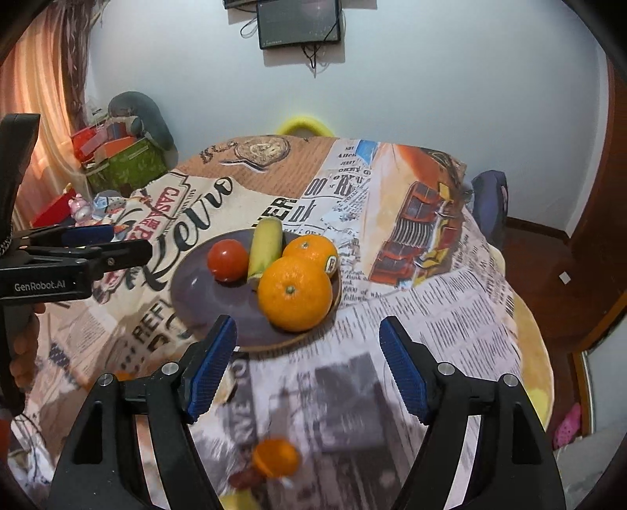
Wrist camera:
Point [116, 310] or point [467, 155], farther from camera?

point [467, 155]

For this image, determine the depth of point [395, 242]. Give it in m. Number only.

0.32

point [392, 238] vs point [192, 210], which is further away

point [192, 210]

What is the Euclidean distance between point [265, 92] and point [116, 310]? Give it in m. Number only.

1.25

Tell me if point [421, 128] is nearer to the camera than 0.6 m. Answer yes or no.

no

